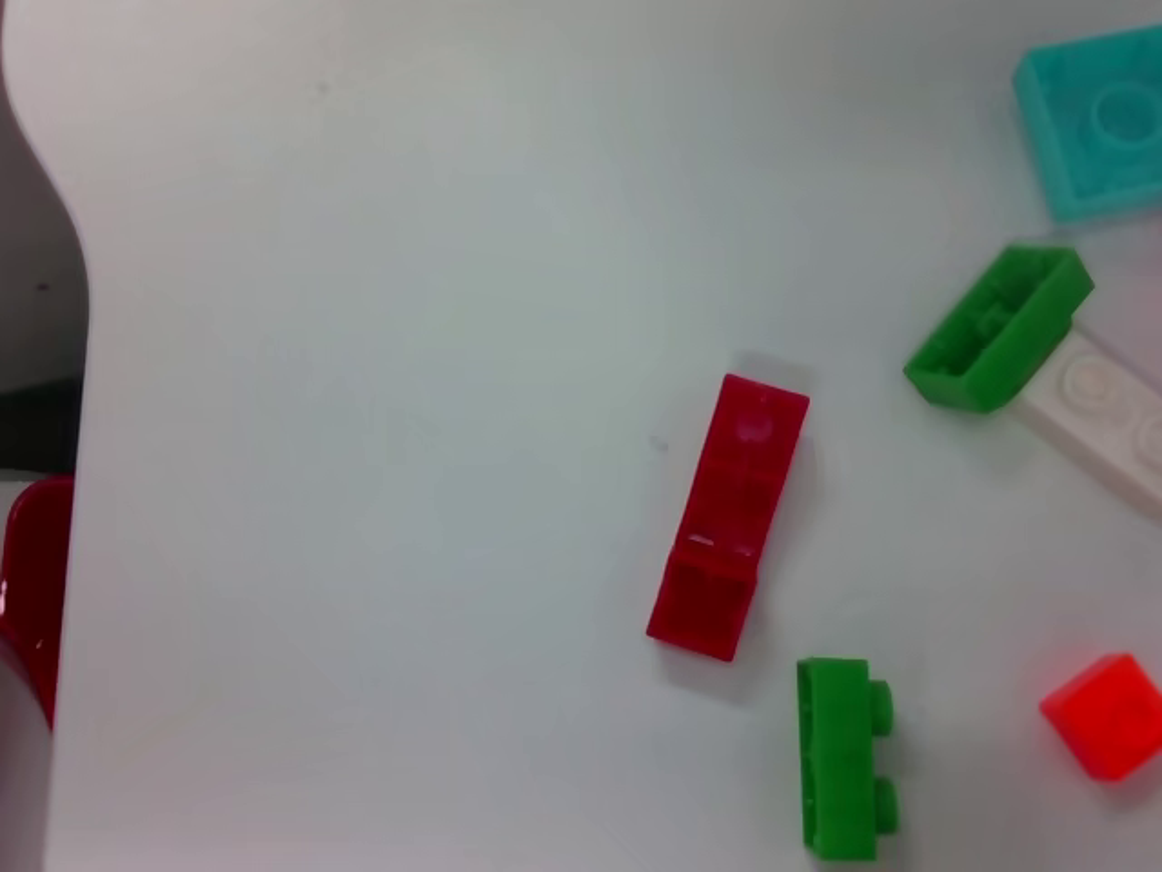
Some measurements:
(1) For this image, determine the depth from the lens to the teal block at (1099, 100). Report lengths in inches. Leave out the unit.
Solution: 8.1
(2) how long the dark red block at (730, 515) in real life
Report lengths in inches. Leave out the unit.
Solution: 1.9
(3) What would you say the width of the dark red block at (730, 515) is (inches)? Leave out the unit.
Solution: 0.6
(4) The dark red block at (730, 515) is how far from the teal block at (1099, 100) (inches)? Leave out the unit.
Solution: 4.1
